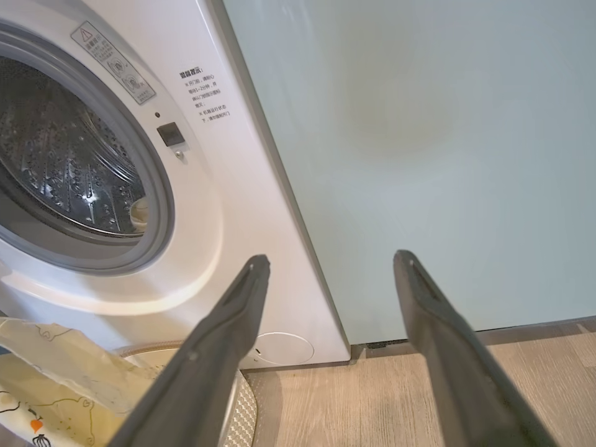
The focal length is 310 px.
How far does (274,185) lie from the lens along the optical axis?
0.337 m

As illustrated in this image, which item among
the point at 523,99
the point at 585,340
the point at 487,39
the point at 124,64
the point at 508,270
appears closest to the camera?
the point at 487,39

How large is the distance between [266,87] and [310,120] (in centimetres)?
4.9

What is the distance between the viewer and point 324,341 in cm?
51.2

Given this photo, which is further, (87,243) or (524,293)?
(87,243)

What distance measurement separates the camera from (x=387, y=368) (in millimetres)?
537

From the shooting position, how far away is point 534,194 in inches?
11.77

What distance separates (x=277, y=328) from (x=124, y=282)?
0.835ft

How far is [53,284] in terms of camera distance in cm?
53.1

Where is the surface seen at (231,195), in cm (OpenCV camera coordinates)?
(-7.3, -3.1, 35.1)

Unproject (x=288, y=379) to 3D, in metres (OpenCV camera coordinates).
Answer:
(-0.016, 0.305, 0.589)

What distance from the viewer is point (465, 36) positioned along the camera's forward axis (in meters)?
0.226

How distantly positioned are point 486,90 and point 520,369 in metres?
0.472

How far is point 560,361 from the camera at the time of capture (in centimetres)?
44.4

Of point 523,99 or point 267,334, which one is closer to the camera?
point 523,99

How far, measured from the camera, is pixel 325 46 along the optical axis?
0.248 metres

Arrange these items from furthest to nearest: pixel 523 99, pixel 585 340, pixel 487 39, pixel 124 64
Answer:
pixel 585 340, pixel 124 64, pixel 523 99, pixel 487 39

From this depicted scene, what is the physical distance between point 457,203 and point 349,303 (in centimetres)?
21.5

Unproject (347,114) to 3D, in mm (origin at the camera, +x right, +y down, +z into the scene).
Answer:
(47, -101, 278)

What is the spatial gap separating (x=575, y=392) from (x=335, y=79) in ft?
1.895

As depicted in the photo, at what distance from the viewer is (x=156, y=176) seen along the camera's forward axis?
1.227 feet

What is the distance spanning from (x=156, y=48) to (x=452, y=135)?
0.916 feet

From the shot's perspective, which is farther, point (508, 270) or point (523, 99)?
point (508, 270)
